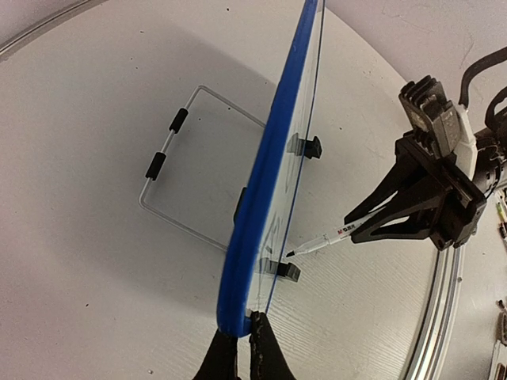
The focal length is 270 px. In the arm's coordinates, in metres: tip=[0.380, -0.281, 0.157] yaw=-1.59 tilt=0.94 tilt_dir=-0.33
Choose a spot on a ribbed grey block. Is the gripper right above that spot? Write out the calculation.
Ribbed grey block: pixel (435, 115)
Going straight down, the gripper lands at: (182, 308)
Gap right in the image ≈ 0.100 m
Gap up in the image ≈ 0.099 m
Image right, in the arm's axes = (cos(yaw), sin(yaw)) = (cos(-1.59), sin(-1.59)) = (-0.019, -1.000)
Image up, in the arm's axes = (-sin(yaw), cos(yaw)) = (1.000, -0.019)
Move = gap right × image right + gap up × image up = 0.100 × (-0.019, -1.000) + 0.099 × (1.000, -0.019) = (0.097, -0.102) m
Goal = tip + move = (0.380, -0.281) + (0.097, -0.102) = (0.477, -0.383) m
Distance to move = √(0.097² + (-0.102)²) = 0.141 m
Lined up (within 0.02 m)? 0.141 ≥ 0.02, so no
